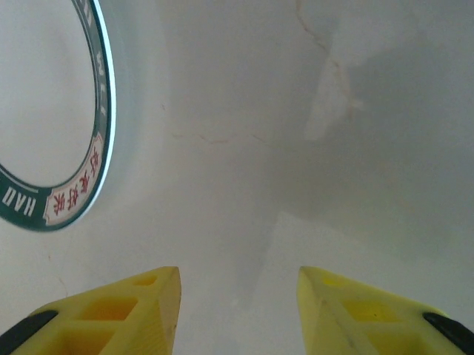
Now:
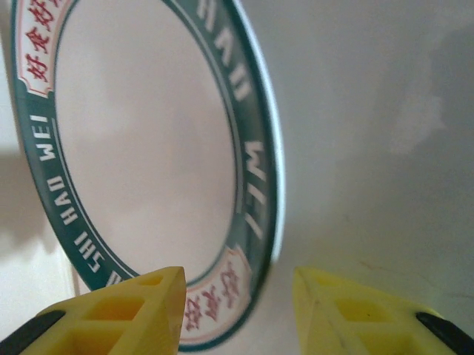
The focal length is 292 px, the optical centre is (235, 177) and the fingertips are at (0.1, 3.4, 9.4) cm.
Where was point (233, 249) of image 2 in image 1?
[96, 136]
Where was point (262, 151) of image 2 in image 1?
[103, 57]
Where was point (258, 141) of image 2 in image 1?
[100, 51]
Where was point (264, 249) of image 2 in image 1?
[106, 121]
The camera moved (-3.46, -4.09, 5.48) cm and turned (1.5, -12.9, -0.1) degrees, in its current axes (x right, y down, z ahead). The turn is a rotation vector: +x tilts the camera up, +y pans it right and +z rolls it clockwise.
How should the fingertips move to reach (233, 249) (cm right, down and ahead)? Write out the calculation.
Same point in image 1: (96, 136)
Lens distortion: small
Without the rotation = (96, 136) rotated by (-1.5, 12.9, 0.1) degrees = (170, 146)
Disparity in y = 146 - 249 = -103 px
Pixels from centre = 146 - 177 = -31 px
Depth = (focal length * move down - pixels from centre * move ahead) / disparity = (292 * (-4.09) - (-31) * 5.48) / (-103) = (-1194.28 - (-169.88)) / (-103) = -1024.4 / (-103) = 9.9 cm
Right of the camera = (x - centre x) * depth / focal length = (233 - 235) * 9.9 / 292 = -0.1 cm
Down from the camera = (y - centre y) * depth / focal length = (249 - 177) * 9.9 / 292 = 2.4 cm
Offset = (right, down, depth) - fingertips = (-0.1, 2.4, 9.9) - (0.1, 3.4, 9.4) = (-0.2, -1.0, 0.5) cm
Would closing now pinch that exact spot? maybe
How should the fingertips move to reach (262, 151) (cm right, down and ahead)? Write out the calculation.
Same point in image 1: (103, 57)
Lens distortion: small
Without the rotation = (103, 57) rotated by (-1.5, 12.9, 0.1) degrees = (177, 74)
Disparity in x = 177 - 262 = -85 px
Pixels from centre = 177 - 235 = -58 px
Depth = (focal length * move right - pixels from centre * move ahead) / disparity = (292 * (-3.46) - (-58) * 5.48) / (-85) = (-1010.32 - (-317.84)) / (-85) = -692.48 / (-85) = 8.1 cm
Right of the camera = (x - centre x) * depth / focal length = (262 - 235) * 8.1 / 292 = 0.7 cm
Down from the camera = (y - centre y) * depth / focal length = (151 - 177) * 8.1 / 292 = -0.7 cm
Offset = (right, down, depth) - fingertips = (0.7, -0.7, 8.1) - (0.1, 3.4, 9.4) = (0.6, -4.1, -1.3) cm
Would closing now pinch that exact spot? no
